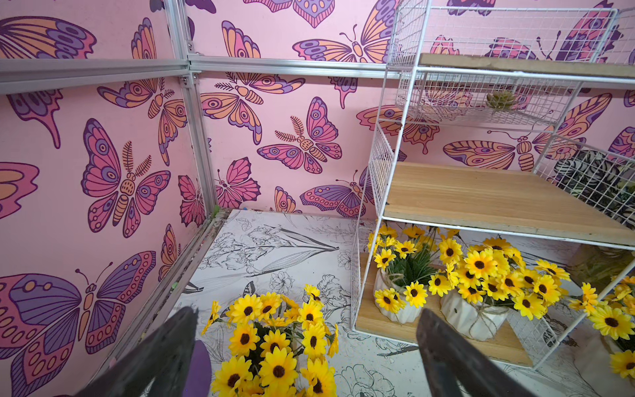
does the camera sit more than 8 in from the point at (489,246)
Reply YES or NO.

YES

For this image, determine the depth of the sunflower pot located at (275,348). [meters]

Close to 0.264 m.

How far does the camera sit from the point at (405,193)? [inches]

Estimated at 13.3 in.

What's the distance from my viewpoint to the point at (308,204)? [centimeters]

The depth is 74.8 cm.

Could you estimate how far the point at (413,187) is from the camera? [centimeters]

Somewhere near 35.6 cm.

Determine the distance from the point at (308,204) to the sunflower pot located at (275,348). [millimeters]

approx 506 mm

